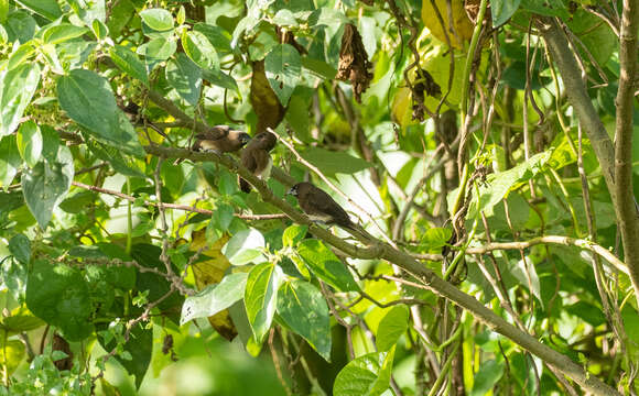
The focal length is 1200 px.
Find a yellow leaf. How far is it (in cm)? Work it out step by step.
Location: (213, 276)
Edge pixels: (203, 229), (227, 339)
Apparent size = √((227 − 203)² + (339 − 229)²) = 113 px
Physical size ≈ 18.1 cm
Depth = focal length × physical size ÷ apparent size = 1200 × 18.1 ÷ 113 = 192.2 cm
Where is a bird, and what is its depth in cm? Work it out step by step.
Location: (321, 206)
Edge pixels: (291, 187), (356, 229)
Apparent size = √((356 − 291)² + (229 − 187)²) = 77 px
Physical size ≈ 10.8 cm
Depth = focal length × physical size ÷ apparent size = 1200 × 10.8 ÷ 77 = 168.3 cm
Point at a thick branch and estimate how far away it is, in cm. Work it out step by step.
Location: (581, 98)
Edge pixels: (545, 19), (614, 201)
Apparent size = √((614 − 545)² + (201 − 19)²) = 195 px
Physical size ≈ 27.3 cm
Depth = focal length × physical size ÷ apparent size = 1200 × 27.3 ÷ 195 = 168.0 cm
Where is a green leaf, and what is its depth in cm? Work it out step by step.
Location: (97, 110)
Edge pixels: (65, 76), (140, 155)
Apparent size = √((140 − 65)² + (155 − 76)²) = 109 px
Physical size ≈ 12.1 cm
Depth = focal length × physical size ÷ apparent size = 1200 × 12.1 ÷ 109 = 133.2 cm
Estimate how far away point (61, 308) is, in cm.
171.6
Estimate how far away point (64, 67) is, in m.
1.347
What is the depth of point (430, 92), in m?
1.901
